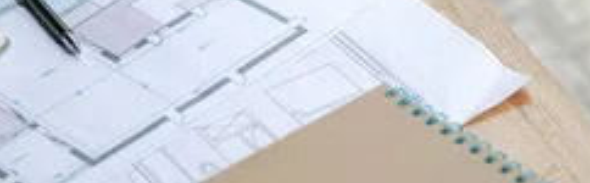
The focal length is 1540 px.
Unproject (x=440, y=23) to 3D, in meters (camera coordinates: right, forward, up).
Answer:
(0.09, 0.92, 0.04)

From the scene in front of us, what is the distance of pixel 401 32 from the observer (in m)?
0.91

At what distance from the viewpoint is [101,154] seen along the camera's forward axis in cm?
83

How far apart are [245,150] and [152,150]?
0.05 metres

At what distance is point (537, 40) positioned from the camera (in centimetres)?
177

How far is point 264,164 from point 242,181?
19 mm

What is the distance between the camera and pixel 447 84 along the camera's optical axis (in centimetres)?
87

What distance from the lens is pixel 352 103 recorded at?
836mm

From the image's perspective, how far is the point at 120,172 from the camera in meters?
0.82

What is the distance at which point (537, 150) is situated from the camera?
84cm

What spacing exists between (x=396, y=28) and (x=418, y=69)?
1.7 inches

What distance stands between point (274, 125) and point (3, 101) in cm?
16

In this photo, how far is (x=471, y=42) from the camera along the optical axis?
902mm

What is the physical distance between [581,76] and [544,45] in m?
0.06

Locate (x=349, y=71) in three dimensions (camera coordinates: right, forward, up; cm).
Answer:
(3, 88, 1)

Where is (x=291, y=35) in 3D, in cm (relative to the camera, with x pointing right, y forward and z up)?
(0, 91, 3)

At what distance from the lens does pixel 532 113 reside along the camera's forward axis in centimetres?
86

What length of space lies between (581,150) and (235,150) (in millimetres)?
188
